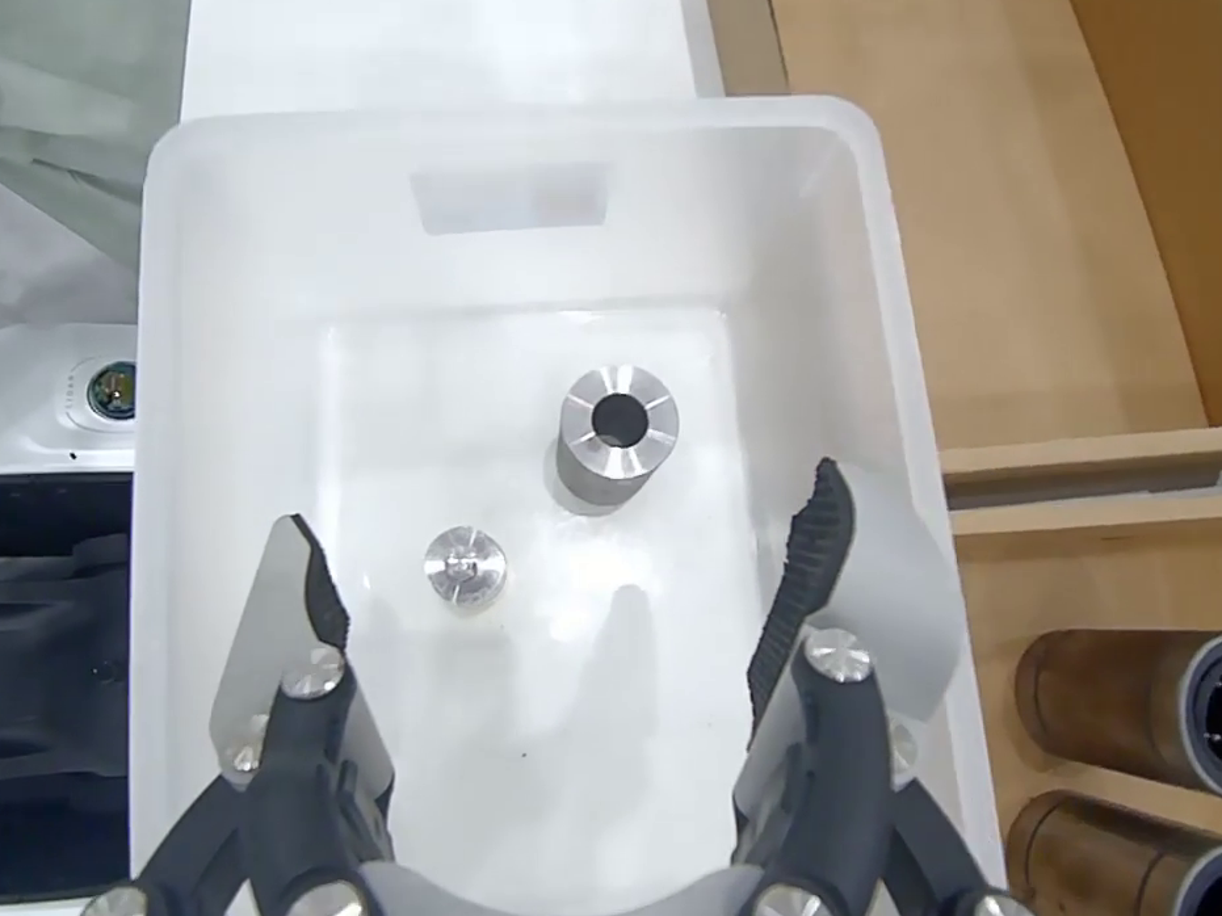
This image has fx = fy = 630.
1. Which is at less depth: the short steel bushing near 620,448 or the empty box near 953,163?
short steel bushing
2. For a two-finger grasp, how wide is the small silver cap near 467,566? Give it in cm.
2.6
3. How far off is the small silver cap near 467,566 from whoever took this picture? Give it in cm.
19.2
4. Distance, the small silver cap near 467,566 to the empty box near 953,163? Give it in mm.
286
